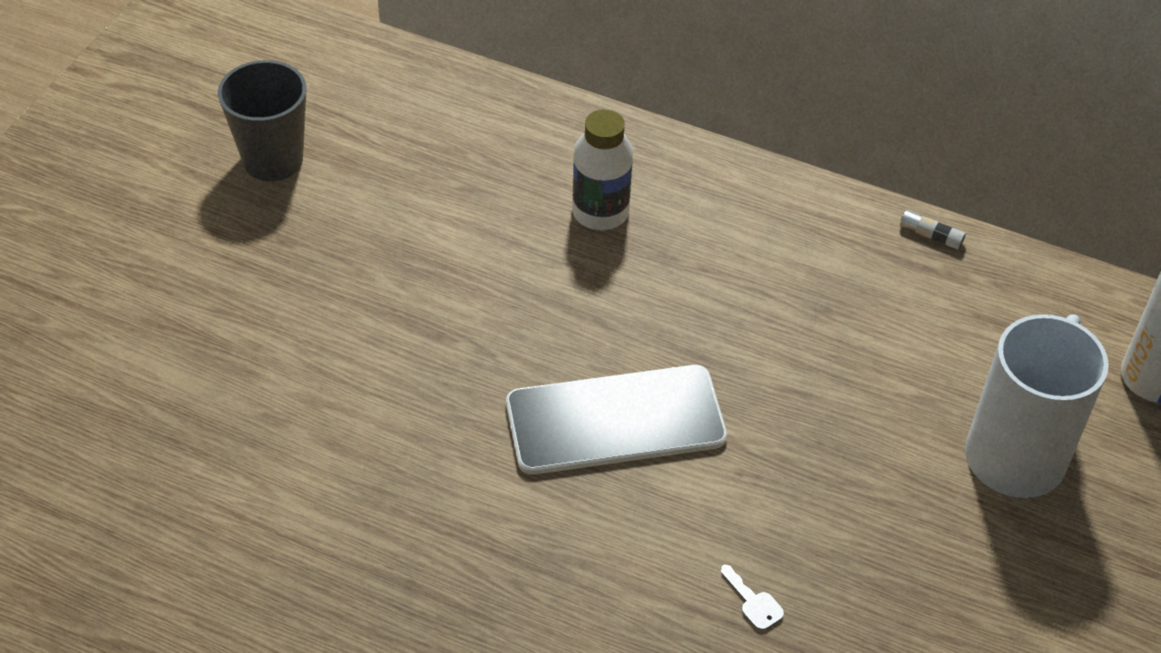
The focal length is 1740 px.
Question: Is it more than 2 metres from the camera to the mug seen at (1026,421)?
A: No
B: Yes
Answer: A

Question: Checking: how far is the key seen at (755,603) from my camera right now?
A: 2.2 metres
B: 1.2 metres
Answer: B

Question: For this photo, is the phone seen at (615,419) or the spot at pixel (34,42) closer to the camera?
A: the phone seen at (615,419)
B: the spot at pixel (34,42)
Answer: A

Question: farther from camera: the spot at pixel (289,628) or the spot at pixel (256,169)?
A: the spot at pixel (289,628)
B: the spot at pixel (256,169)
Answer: B

